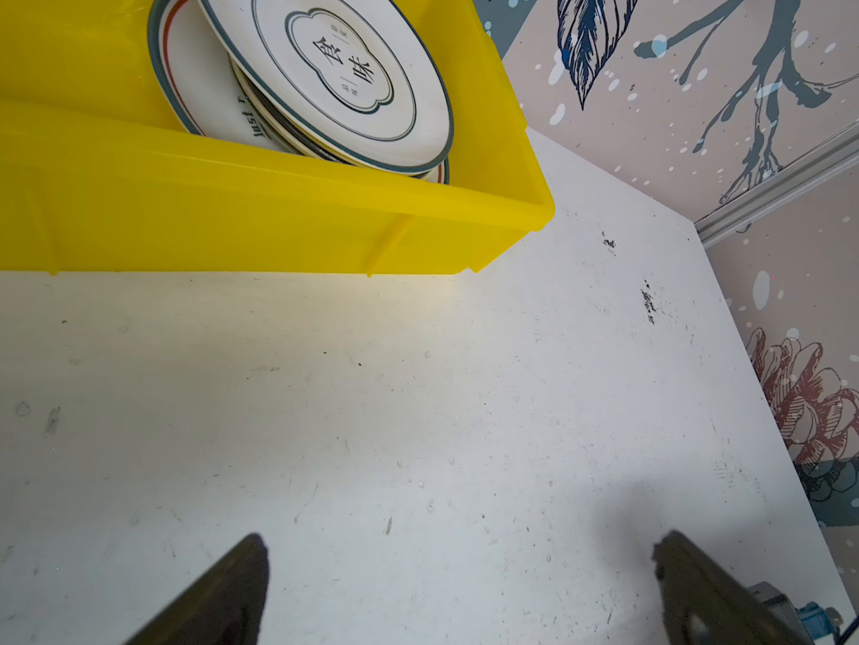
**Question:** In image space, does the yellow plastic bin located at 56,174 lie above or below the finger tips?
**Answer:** above

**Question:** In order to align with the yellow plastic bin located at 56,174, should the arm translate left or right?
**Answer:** left

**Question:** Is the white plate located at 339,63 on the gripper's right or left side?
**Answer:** left

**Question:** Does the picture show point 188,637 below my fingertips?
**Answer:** yes

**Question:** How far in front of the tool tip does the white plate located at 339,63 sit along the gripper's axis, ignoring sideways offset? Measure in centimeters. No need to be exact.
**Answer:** 25

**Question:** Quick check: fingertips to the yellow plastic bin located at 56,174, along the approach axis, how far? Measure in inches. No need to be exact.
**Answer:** 3

